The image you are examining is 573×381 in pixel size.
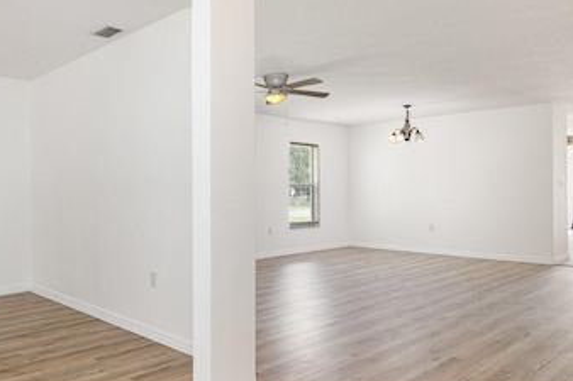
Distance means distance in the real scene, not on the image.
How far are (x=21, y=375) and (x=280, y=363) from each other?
71.2 inches

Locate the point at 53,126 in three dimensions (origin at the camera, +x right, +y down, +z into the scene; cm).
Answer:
(-263, -73, 479)

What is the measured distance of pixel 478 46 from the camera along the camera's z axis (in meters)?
4.95

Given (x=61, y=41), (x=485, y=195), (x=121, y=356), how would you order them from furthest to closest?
(x=485, y=195) > (x=61, y=41) > (x=121, y=356)

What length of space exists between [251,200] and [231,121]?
16.6 inches

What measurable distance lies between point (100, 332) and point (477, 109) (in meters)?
7.41

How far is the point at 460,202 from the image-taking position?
9.17 meters

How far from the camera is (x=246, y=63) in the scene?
2.40 meters

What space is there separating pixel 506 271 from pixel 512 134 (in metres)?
2.42

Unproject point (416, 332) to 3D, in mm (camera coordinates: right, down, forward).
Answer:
(1071, 1239, 4299)

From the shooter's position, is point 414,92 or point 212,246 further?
point 414,92

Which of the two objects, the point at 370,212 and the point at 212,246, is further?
the point at 370,212

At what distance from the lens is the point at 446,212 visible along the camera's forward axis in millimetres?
9325

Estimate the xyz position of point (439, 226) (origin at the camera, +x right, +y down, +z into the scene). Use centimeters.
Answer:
(275, 67, 938)

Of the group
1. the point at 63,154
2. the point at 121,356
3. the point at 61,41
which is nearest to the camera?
the point at 121,356

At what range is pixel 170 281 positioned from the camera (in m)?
3.60

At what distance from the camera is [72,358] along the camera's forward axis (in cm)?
321

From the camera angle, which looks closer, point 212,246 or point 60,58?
point 212,246

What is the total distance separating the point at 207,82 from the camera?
222 centimetres

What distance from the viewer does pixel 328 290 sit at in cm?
591

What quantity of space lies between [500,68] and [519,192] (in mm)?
3324

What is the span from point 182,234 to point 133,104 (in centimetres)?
128

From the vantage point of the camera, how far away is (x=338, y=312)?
192 inches
